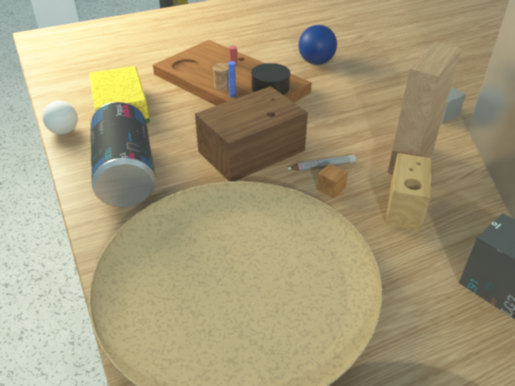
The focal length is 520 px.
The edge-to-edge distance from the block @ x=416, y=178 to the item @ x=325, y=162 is 2 in.
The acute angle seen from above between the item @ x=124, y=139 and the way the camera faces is 14°.
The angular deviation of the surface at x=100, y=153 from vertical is 53°.
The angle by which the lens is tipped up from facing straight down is 49°.
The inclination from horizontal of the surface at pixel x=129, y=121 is 26°.
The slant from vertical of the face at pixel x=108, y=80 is 90°.
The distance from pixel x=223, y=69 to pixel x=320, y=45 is 7 in.
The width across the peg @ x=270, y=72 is 2 in.
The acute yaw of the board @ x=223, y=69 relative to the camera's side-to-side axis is 42°.
